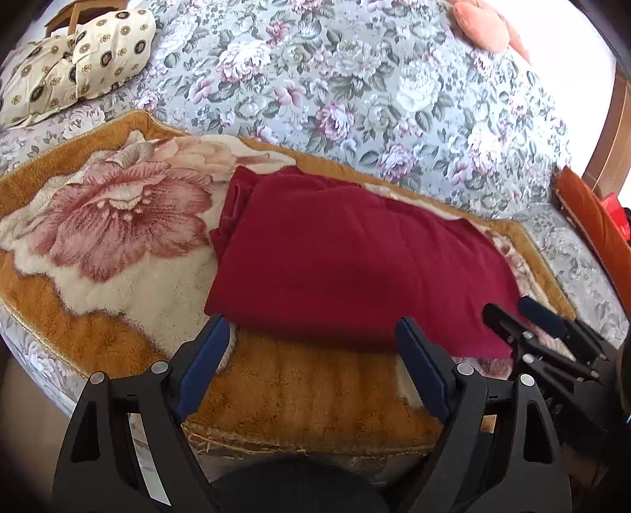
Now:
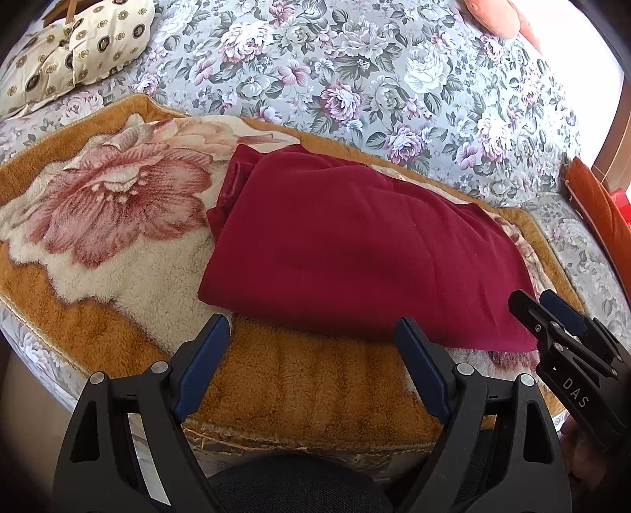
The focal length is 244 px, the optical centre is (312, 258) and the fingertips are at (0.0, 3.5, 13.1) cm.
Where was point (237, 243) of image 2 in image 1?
[240, 262]
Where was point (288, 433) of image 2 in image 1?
[288, 436]
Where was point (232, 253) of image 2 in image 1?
[235, 272]
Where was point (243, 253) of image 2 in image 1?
[246, 272]
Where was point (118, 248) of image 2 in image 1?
[126, 264]
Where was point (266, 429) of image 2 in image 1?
[267, 433]
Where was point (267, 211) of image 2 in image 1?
[266, 233]
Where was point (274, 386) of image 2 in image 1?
[274, 393]
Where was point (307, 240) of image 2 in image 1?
[304, 260]
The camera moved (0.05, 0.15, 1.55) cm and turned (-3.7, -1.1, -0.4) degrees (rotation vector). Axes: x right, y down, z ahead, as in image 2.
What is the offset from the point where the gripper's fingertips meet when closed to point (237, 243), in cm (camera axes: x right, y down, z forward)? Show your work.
Same point in image 1: (240, 262)
Lens distortion: small
Corrected for the turn = (240, 262) rotated by (3.7, 1.1, 0.4) degrees = (245, 246)
Parallax in x = 245 - 237 = 8 px, too small to triangulate
Estimated depth ≈ 15.7 cm
Right of the camera ≈ -5.0 cm
Down from the camera ≈ -1.0 cm
Offset = (right, down, depth) - fingertips = (-5.0, -1.0, 15.7) - (0.0, 3.5, 13.1) = (-5.0, -4.5, 2.6) cm
Between the fingers? no
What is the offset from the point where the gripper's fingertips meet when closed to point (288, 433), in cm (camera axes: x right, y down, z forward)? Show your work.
Same point in image 1: (288, 436)
Lens distortion: too large to triangulate
Estimated depth ≈ 12.1 cm
Right of the camera ≈ -1.5 cm
Down from the camera ≈ 10.8 cm
Offset = (right, down, depth) - fingertips = (-1.5, 10.8, 12.1) - (0.0, 3.5, 13.1) = (-1.5, 7.3, -1.0) cm
Between the fingers? no
